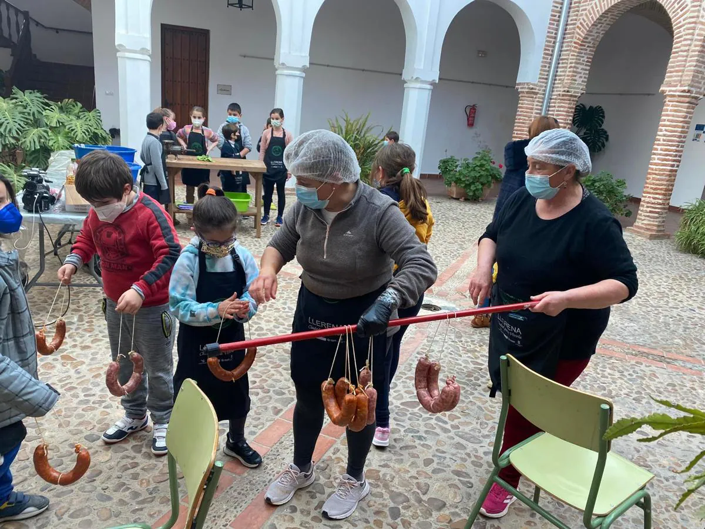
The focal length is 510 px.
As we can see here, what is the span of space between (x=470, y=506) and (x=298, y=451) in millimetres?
967

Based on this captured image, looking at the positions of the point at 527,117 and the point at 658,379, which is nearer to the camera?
the point at 658,379

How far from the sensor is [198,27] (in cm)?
1162

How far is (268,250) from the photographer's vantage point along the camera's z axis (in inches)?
92.3

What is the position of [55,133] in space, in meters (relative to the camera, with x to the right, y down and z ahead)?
(-4.77, -2.11, 8.12)

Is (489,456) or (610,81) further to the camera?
(610,81)

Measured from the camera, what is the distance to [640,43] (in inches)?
554

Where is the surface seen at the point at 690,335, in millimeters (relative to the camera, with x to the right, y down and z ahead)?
(3690, 774, 5531)

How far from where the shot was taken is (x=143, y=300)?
2.43 meters

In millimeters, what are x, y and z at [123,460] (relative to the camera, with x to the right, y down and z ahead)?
(-1239, 1058, 2732)

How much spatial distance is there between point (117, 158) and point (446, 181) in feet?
34.8

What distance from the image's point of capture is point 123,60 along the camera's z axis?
27.1 feet

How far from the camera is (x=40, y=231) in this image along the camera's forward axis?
4.62 metres

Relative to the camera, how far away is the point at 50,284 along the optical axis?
4.66 m

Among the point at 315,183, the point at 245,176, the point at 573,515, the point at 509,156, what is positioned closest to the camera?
the point at 315,183

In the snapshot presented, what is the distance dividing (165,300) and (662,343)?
496 centimetres

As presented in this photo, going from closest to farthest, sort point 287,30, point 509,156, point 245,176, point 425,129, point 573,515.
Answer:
point 573,515 < point 509,156 < point 245,176 < point 287,30 < point 425,129

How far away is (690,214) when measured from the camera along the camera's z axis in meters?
9.81

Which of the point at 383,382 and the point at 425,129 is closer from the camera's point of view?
the point at 383,382

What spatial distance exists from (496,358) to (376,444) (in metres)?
1.00

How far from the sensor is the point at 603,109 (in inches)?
604

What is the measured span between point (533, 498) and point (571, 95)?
10816mm

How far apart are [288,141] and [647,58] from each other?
38.5 ft
